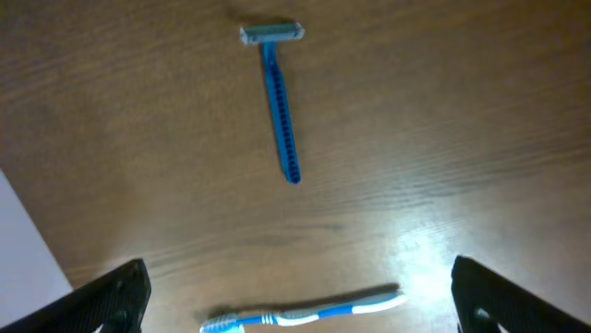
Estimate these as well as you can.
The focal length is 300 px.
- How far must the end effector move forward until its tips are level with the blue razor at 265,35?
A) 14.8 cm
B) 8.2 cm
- A
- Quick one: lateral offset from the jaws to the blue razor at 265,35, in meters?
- 0.019 m to the left.
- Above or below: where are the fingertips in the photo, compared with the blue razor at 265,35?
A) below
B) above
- A
